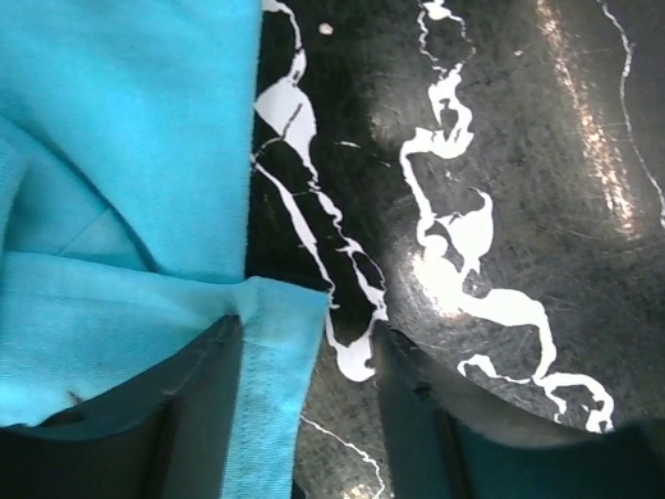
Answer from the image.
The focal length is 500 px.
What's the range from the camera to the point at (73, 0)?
Around 11.4 centimetres.
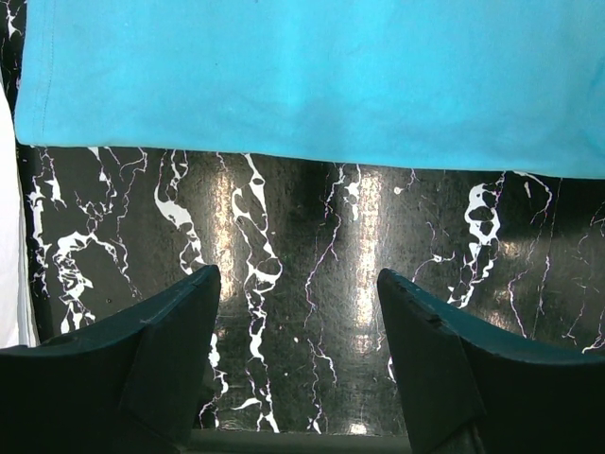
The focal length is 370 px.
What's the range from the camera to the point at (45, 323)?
Around 27.9 centimetres.
